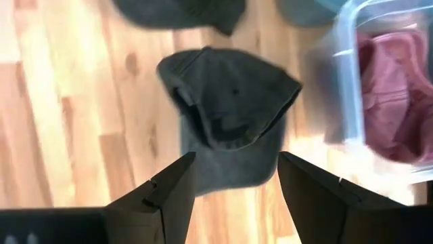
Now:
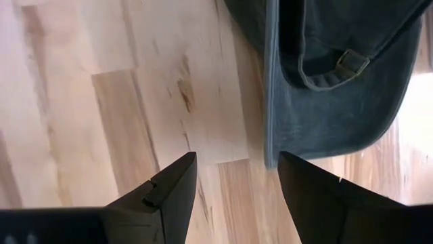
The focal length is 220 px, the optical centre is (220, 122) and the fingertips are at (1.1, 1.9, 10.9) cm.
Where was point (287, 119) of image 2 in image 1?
[210, 167]
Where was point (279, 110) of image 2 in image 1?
[203, 163]
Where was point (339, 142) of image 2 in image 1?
[248, 180]
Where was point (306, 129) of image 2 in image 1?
[226, 172]
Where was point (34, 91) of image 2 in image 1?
[65, 144]
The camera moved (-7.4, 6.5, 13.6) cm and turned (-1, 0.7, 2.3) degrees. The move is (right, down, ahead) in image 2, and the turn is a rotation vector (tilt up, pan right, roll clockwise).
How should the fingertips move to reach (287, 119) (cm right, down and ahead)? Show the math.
Match in image 1: (210, 167)
Lens distortion: small
Corrected for the turn = (210, 167) rotated by (1, -0.7, -2.3) degrees = (209, 163)
Disparity in x = 209 − 287 = -78 px
Pixels from centre = 209 − 220 = -11 px
Depth = (focal length × move right − pixels from centre × move ahead) / disparity = (220 × (-7.4) − (-11) × 13.6) / (-78) = (-1628 − (-149.6)) / (-78) = -1478.4 / (-78) = 19.0 cm
Right of the camera = (x − centre x) × depth / focal length = (287 − 220) × 19.0 / 220 = 5.8 cm
Down from the camera = (y − centre y) × depth / focal length = (119 − 122) × 19.0 / 220 = -0.3 cm
Offset = (right, down, depth) − fingertips = (5.8, -0.3, 19.0) − (1.1, 1.9, 10.9) = (4.7, -2.2, 8.1) cm
Is that point where the fingertips would close? no
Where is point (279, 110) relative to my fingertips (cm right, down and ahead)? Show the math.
Match in image 1: (203, 163)
Lens distortion: small
Corrected for the turn = (203, 163) rotated by (1, -0.7, -2.3) degrees = (202, 160)
Disparity in x = 202 − 279 = -77 px
Pixels from centre = 202 − 220 = -18 px
Depth = (focal length × move right − pixels from centre × move ahead) / disparity = (220 × (-7.4) − (-18) × 13.6) / (-77) = (-1628 − (-244.8)) / (-77) = -1383.2 / (-77) = 18.0 cm
Right of the camera = (x − centre x) × depth / focal length = (279 − 220) × 18.0 / 220 = 4.8 cm
Down from the camera = (y − centre y) × depth / focal length = (110 − 122) × 18.0 / 220 = -1.0 cm
Offset = (right, down, depth) − fingertips = (4.8, -1.0, 18.0) − (1.1, 1.9, 10.9) = (3.7, -2.9, 7.1) cm
Is that point where the fingertips would close? no
